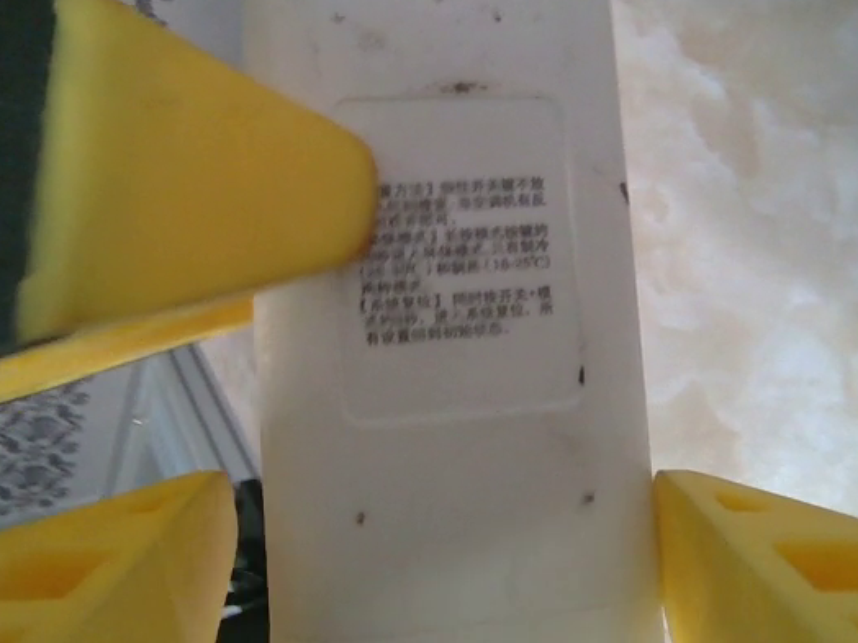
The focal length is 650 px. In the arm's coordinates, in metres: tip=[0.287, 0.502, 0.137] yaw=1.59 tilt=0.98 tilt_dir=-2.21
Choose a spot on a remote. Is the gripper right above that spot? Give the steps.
Remote: at (454, 270)
Where the gripper would land: (441, 503)
Offset right in the image ≈ 0.009 m
Offset up in the image ≈ 0.034 m
Image right, in the arm's axes = (cos(yaw), sin(yaw)) = (cos(1.59), sin(1.59)) = (-0.019, 1.000)
Image up, in the arm's axes = (-sin(yaw), cos(yaw)) = (-1.000, -0.019)
Move = offset right · image right + offset up · image up = 0.009 · (-0.019, 1.000) + 0.034 · (-1.000, -0.019) = (-0.034, 0.008) m
Goal = tip + move = (0.287, 0.502) + (-0.034, 0.008) = (0.253, 0.510) m
Length of the move = √((-0.034)² + 0.008²) = 0.035 m
Lined up (within 0.02 m)? 0.035 ≥ 0.02, so no
